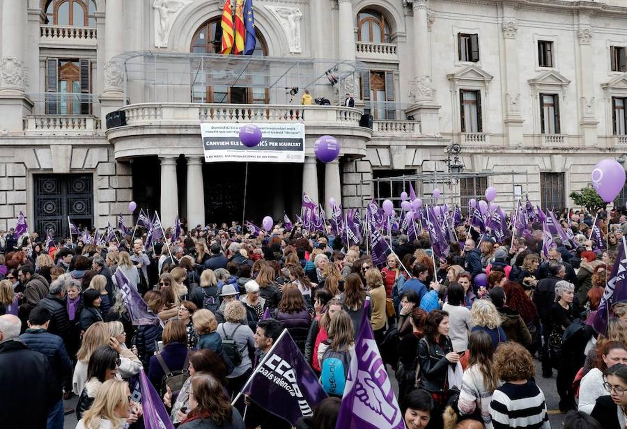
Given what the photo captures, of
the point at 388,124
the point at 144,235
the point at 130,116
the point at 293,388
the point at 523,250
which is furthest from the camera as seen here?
the point at 388,124

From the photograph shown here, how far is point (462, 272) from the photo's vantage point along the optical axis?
320 inches

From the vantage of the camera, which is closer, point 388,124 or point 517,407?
point 517,407

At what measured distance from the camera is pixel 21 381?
16.9ft

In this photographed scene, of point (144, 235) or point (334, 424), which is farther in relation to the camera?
point (144, 235)

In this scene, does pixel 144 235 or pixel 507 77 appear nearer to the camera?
pixel 144 235

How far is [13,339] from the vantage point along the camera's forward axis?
5.29 m

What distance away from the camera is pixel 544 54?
35094mm

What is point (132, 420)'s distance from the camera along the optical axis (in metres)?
4.76

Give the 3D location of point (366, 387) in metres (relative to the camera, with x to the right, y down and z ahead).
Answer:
(0.37, 1.21, 4.29)

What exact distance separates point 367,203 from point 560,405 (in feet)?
70.3

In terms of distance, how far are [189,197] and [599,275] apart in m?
17.5

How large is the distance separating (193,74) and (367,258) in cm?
1984

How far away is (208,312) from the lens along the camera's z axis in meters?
6.31

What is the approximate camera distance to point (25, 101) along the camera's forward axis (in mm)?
25344

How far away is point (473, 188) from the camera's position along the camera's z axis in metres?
32.7

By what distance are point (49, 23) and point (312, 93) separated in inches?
472

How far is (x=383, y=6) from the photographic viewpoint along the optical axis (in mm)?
30750

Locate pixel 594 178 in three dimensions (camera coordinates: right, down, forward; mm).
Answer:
(5118, -664, 11180)

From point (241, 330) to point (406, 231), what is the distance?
12390 millimetres

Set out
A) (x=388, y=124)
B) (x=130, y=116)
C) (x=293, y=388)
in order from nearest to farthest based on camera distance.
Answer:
(x=293, y=388) → (x=130, y=116) → (x=388, y=124)

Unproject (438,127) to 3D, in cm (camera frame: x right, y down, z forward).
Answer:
(632, -440, 3108)

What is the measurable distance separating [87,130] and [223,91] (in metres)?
6.53
